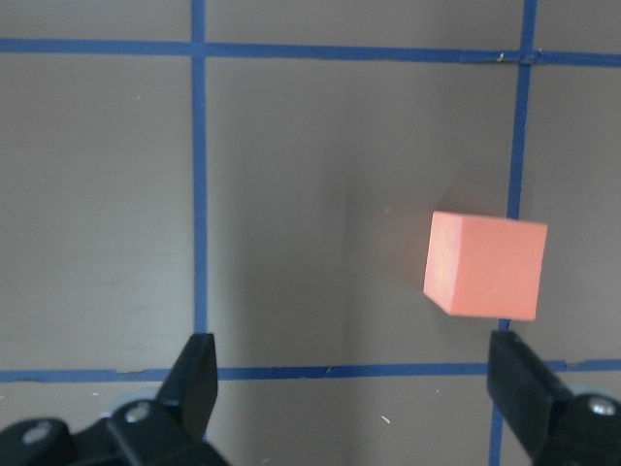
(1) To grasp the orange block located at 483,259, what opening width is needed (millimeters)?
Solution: 78 mm.
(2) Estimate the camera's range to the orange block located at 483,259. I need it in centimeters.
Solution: 28.8 cm.
